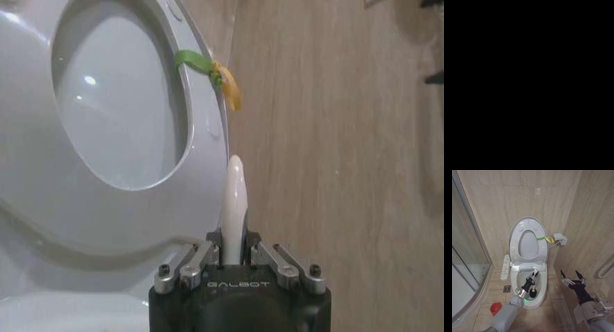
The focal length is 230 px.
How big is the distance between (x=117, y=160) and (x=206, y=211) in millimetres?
159

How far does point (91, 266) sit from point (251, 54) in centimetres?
84.1

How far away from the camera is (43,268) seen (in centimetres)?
27.3

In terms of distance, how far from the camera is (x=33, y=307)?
0.259m

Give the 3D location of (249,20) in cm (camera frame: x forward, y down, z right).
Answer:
(101.5, -51.0, 12.2)

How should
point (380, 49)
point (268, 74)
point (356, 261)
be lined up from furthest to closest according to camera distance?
point (268, 74) → point (380, 49) → point (356, 261)

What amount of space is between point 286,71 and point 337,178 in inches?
13.94

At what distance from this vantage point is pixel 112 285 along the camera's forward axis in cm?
32.8

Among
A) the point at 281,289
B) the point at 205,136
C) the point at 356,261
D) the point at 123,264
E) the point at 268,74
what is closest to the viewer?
the point at 281,289

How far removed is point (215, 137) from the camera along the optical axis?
0.419m

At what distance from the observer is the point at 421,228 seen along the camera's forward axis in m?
0.425

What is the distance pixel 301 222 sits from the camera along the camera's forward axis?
601 mm

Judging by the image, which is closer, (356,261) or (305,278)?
(305,278)

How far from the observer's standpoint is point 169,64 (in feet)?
1.485

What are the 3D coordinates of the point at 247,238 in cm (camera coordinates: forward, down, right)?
(17.9, 4.1, 1.9)

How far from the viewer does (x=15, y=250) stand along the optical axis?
251 mm

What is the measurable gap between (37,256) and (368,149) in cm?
63.8

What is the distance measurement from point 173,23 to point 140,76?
11.2 cm

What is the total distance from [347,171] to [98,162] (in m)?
0.541

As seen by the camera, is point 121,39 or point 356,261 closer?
point 121,39

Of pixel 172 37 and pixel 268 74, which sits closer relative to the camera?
pixel 172 37

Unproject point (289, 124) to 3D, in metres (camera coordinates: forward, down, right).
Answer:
(0.711, -0.108, 0.211)

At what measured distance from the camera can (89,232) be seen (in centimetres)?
28.9
